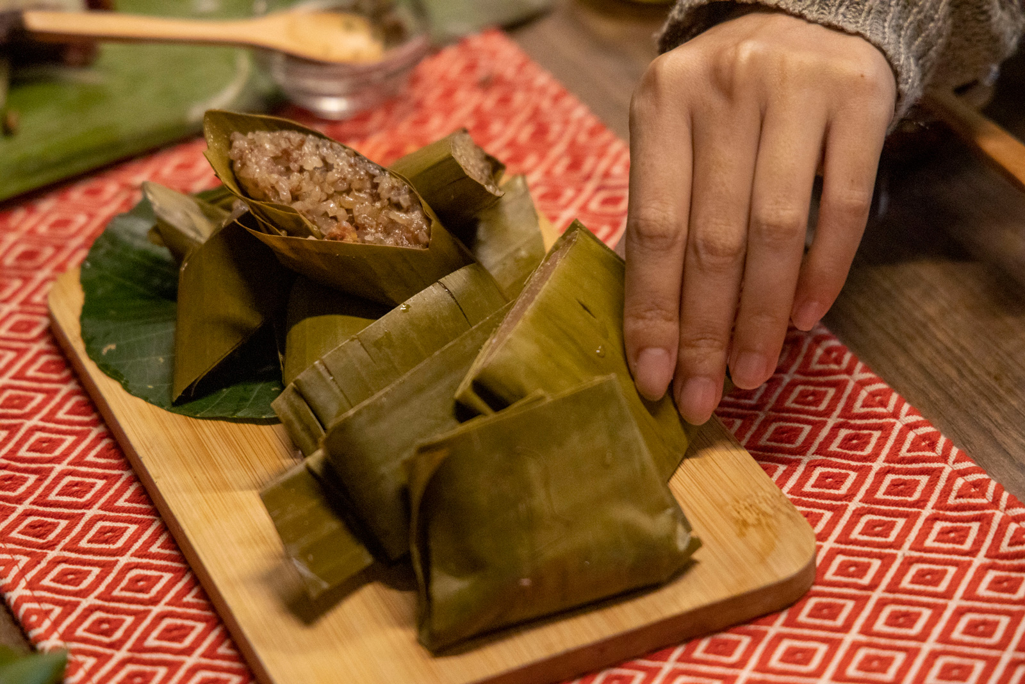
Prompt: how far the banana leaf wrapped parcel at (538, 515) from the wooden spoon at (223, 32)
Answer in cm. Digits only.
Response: 34.0

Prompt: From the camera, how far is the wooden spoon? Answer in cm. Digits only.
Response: 58.6

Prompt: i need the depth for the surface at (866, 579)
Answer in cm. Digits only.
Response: 38.3

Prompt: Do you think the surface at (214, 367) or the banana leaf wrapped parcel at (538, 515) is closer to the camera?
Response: banana leaf wrapped parcel at (538, 515)

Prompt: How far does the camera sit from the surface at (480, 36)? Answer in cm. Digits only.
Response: 65.9

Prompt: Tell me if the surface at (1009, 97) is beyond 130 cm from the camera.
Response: no

